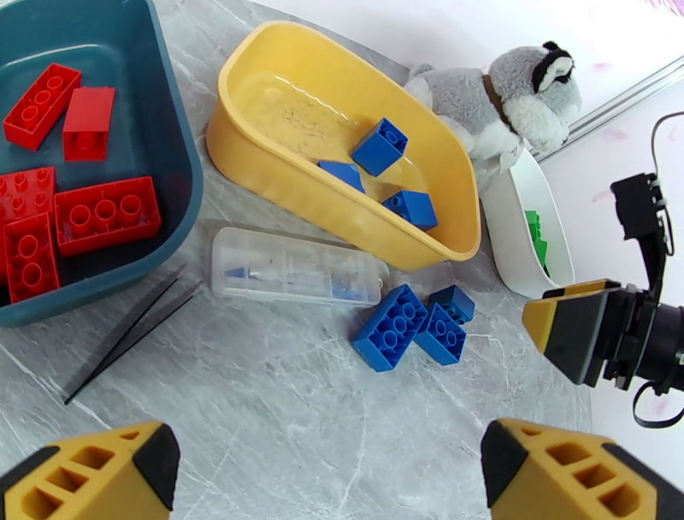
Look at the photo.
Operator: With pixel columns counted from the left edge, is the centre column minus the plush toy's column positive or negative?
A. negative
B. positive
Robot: A. negative
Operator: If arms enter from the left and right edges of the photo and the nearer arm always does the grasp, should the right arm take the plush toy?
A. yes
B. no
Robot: A. yes
